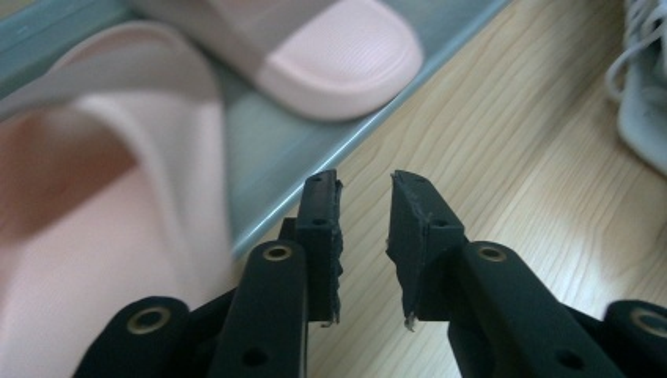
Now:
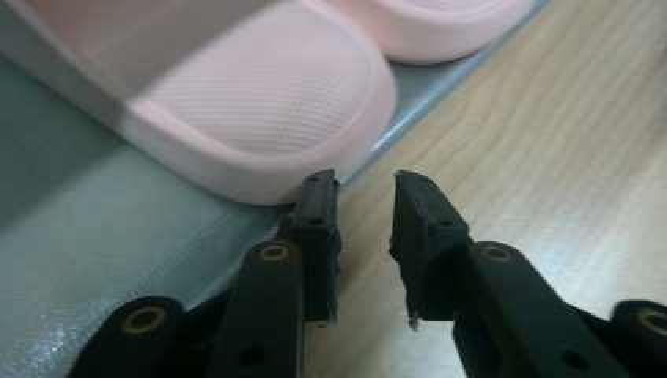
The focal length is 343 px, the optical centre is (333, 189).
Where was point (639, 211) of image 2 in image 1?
[513, 220]
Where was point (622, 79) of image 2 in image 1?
[504, 117]
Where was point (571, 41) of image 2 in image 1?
[465, 90]
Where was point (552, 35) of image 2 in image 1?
[450, 86]
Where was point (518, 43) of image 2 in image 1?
[422, 95]
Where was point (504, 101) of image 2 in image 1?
[409, 141]
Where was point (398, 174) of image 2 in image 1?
on the gripper
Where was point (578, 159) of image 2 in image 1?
[466, 183]
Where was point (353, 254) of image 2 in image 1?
hidden
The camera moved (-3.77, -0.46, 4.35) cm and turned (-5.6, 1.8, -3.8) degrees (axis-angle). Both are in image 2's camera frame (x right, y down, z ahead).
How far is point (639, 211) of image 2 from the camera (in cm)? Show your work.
In image 1: (513, 220)
Lens distortion: small
Corrected for the turn = (513, 220) rotated by (5.6, -1.8, 3.8) degrees = (497, 197)
Shift in x = 497 - 639 = -142 px
Pixels from centre = 497 - 333 = 164 px
Depth = (focal length * move right - pixels from centre * move ahead) / shift = (343 * (-3.77) - 164 * 4.35) / (-142) = (-1293.11 - 713.4) / (-142) = -2006.51 / (-142) = 14.1 cm
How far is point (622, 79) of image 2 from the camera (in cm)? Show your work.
In image 1: (504, 117)
Lens distortion: small
Corrected for the turn = (504, 117) rotated by (5.6, -1.8, 3.8) degrees = (500, 94)
Shift in x = 500 - 622 = -122 px
Pixels from centre = 500 - 333 = 167 px
Depth = (focal length * move right - pixels from centre * move ahead) / shift = (343 * (-3.77) - 167 * 4.35) / (-122) = (-1293.11 - 726.45) / (-122) = -2019.56 / (-122) = 16.6 cm
